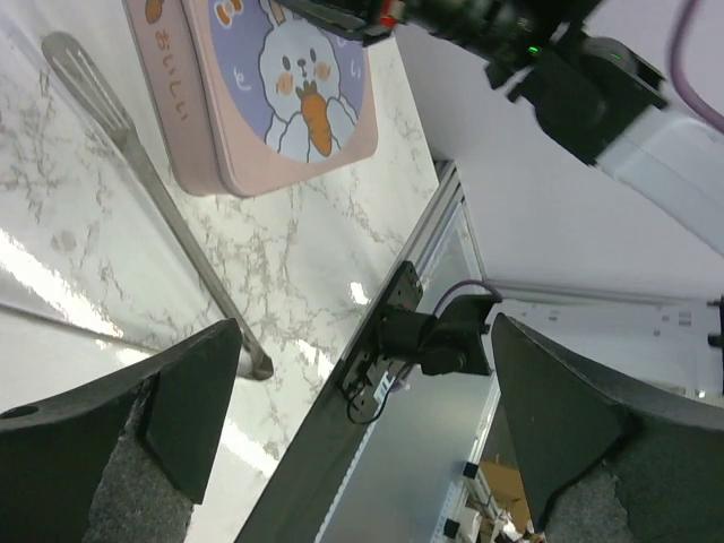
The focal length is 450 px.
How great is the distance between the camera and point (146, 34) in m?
0.274

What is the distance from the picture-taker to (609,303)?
0.764 metres

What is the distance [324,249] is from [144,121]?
210 mm

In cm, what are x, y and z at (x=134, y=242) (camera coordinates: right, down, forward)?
(-15.5, -2.0, 29.2)

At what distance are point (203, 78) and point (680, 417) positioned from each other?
28.2 centimetres

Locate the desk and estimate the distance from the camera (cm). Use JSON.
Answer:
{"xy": [318, 255], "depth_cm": 45.1}

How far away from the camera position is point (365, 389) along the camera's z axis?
52.9 centimetres

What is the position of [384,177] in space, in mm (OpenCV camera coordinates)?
(19, -117, 540)

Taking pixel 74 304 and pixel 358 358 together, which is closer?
pixel 74 304

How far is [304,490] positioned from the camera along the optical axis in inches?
18.05

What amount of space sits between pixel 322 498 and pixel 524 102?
55.2 cm

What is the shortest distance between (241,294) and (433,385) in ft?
1.421

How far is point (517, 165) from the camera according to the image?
668 mm

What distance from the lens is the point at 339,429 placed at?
502 millimetres

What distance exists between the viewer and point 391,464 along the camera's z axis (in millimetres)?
616

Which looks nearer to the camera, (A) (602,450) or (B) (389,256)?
(A) (602,450)

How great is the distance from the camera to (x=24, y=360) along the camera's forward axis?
245 millimetres

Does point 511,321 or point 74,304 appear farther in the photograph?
point 74,304
